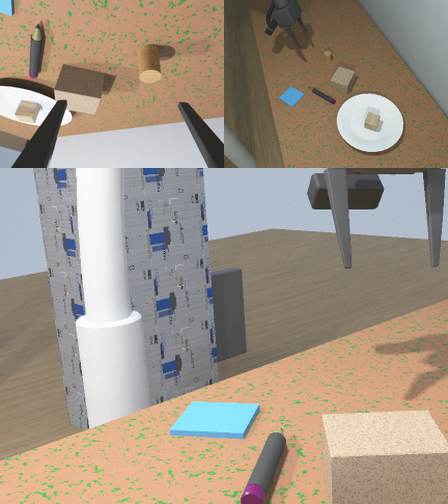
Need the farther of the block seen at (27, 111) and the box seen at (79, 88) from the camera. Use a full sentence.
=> When the block seen at (27, 111) and the box seen at (79, 88) are compared by camera distance, the farther is the block.
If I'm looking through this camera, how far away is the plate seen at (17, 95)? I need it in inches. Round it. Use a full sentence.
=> The plate seen at (17, 95) lies at roughly 15 inches from the camera.
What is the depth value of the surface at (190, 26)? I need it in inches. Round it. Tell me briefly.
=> The surface at (190, 26) sits 8 inches from the camera.
